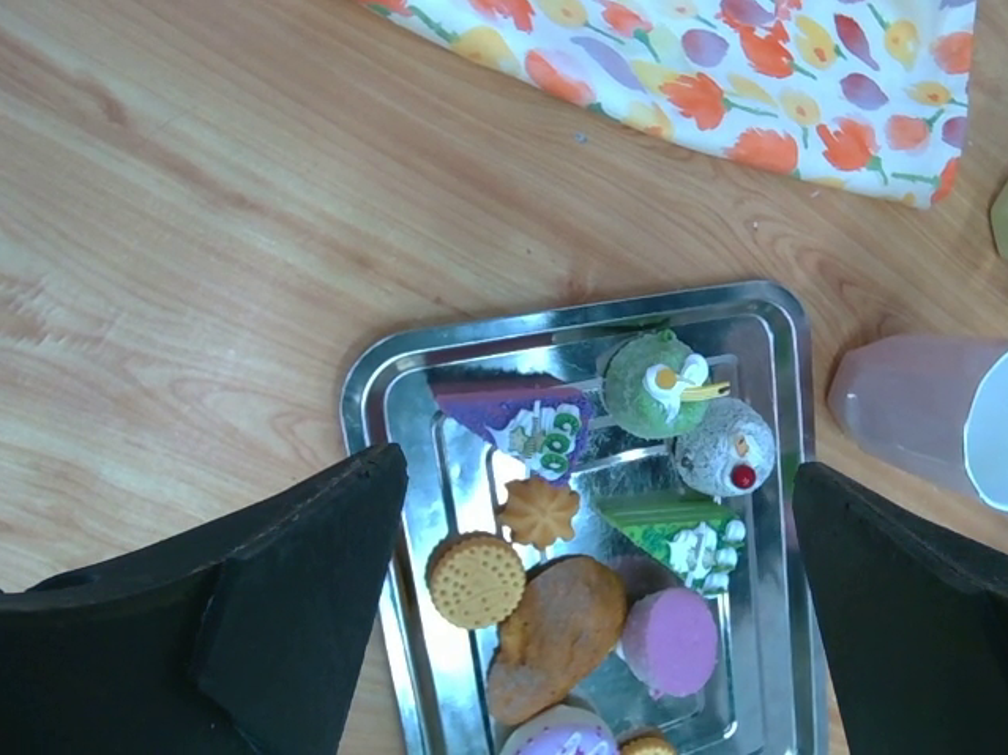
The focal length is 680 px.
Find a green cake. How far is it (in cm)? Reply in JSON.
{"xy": [683, 530], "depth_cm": 35.5}
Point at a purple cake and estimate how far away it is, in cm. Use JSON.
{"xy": [521, 412], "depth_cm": 31.2}
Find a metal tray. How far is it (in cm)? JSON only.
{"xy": [757, 711], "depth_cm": 43.7}
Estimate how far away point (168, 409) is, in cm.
29.2
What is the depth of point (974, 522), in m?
0.485
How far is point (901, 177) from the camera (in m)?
0.388
